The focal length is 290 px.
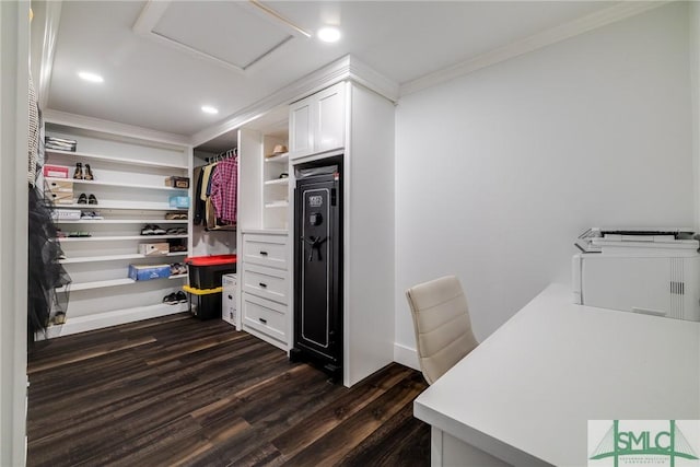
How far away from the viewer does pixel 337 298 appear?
224 centimetres

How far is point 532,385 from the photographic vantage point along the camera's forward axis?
688 mm

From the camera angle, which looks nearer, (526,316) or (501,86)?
(526,316)

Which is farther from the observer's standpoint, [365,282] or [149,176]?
[149,176]

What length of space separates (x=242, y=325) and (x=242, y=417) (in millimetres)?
1603

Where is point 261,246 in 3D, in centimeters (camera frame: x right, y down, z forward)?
(-94, 14, 303)

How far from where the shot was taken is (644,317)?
1.20 meters

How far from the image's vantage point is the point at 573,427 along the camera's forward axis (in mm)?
543

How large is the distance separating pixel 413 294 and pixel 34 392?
2884 mm

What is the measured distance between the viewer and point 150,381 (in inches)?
87.4

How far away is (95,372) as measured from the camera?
2359 mm

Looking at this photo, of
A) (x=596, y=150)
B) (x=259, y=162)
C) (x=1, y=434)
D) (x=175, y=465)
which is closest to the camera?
(x=1, y=434)

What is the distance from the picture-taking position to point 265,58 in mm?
2100

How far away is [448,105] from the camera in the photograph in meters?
2.27

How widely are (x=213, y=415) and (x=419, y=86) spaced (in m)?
2.86

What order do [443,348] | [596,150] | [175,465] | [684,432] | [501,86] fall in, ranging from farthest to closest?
1. [501,86]
2. [596,150]
3. [175,465]
4. [443,348]
5. [684,432]

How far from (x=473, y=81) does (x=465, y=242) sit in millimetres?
1216

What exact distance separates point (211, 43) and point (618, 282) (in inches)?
108

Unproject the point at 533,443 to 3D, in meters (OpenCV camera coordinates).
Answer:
(0.33, 0.37, 0.51)

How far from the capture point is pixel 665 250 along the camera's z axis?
1.24 m

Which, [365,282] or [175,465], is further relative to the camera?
[365,282]

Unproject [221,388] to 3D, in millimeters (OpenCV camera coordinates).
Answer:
(-950, 1148, 2107)

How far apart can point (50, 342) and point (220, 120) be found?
2.97 meters
